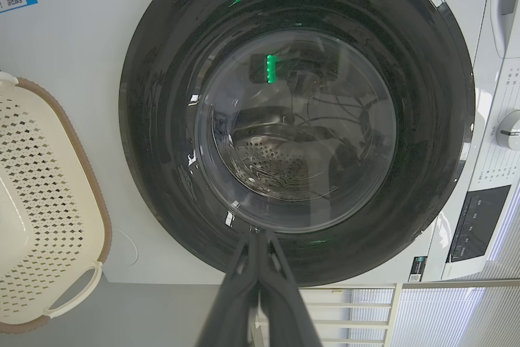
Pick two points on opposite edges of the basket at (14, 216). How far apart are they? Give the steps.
Actual span ~ 29.0 cm
Edges: (14, 77), (14, 332)
Apparent span = 332 - 77 = 255 px
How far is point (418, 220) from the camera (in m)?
0.359
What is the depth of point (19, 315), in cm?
30.8
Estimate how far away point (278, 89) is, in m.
0.365
